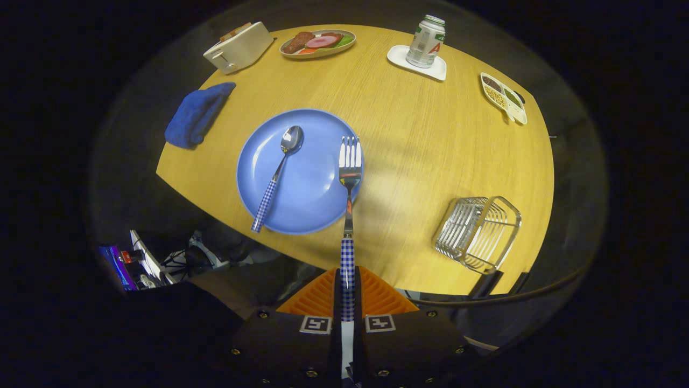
Input: Measure how far the point at x=465, y=88 and the round wooden table at x=430, y=161 are from each other.
Output: 25.9 centimetres
Input: Does the point at x=374, y=307 appear deeper in the image than the round wooden table at x=430, y=161? Write 1 for yes and 0 for no.
Output: 0
Input: What's the depth to the blue plate at x=317, y=205?
Output: 25.8 centimetres
Input: Find the distance between the point at x=437, y=210 and the camera.
Output: 25.7 centimetres
Input: distance camera the spoon at x=279, y=172
Output: 25.3 centimetres
Input: depth from camera for the point at x=269, y=117
Output: 27.5 centimetres
Input: Under 48 centimetres from the camera, the point at x=410, y=188? Write 1 for yes and 0 for no.
Output: 1
Input: Is the gap between the camera and the point at x=437, y=173 smaller than 35 centimetres? Write 1 for yes and 0 for no.
Output: 1
